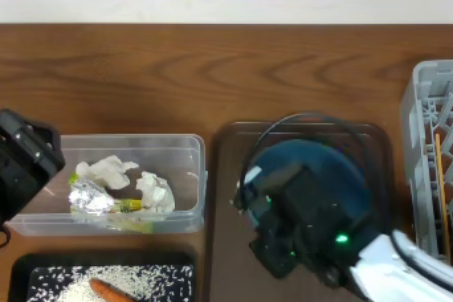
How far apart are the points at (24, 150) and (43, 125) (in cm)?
5.5
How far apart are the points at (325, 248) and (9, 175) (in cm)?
30.8
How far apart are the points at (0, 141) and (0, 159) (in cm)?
1.5
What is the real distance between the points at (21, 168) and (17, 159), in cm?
0.8
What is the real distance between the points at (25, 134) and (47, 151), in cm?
2.1
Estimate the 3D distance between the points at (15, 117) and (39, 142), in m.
0.03
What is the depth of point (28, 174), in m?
0.49
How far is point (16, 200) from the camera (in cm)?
50.5
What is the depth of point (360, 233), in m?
0.62
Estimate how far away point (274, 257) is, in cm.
77.6
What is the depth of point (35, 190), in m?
0.50
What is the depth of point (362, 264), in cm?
59.1
